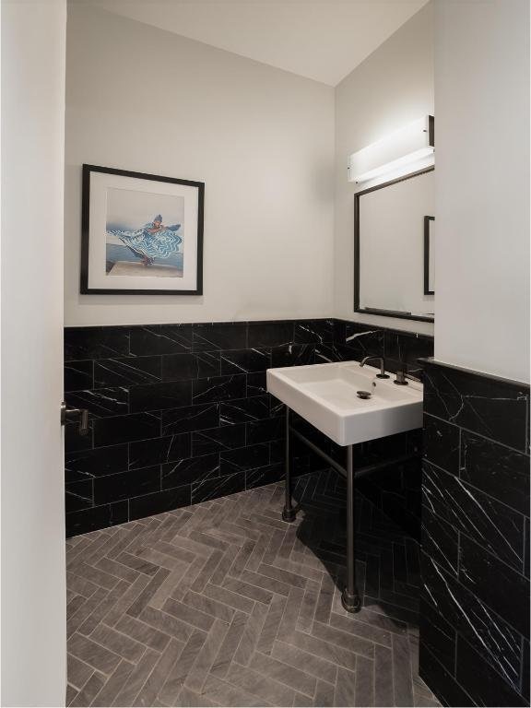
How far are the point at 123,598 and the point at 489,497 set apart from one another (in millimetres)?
1726

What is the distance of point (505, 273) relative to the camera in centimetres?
113

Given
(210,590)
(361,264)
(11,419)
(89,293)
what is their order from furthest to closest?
(361,264) > (89,293) > (210,590) > (11,419)

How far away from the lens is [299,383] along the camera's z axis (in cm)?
246

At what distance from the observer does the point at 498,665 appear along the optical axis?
3.74ft

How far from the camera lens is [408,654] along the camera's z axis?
1553 millimetres

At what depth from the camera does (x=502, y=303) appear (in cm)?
114

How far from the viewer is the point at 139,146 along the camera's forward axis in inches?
91.4

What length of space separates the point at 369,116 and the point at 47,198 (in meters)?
2.36

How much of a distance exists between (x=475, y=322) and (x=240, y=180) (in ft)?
6.51

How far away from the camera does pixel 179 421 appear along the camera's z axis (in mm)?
2547

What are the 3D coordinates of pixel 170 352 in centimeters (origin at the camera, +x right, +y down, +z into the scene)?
(-64, -1, 249)

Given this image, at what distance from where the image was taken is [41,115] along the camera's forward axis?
0.85 meters

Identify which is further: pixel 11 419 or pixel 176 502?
pixel 176 502

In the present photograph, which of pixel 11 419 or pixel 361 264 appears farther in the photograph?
pixel 361 264

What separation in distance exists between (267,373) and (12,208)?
1923 millimetres

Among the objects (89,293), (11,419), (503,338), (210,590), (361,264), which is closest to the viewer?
(11,419)

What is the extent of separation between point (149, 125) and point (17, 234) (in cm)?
209

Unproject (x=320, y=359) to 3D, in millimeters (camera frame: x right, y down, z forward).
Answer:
(443, 48, 2998)

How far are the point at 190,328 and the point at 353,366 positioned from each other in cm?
117

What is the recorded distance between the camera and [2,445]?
1.87 feet

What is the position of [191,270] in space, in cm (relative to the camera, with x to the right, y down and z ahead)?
(-50, -56, 251)
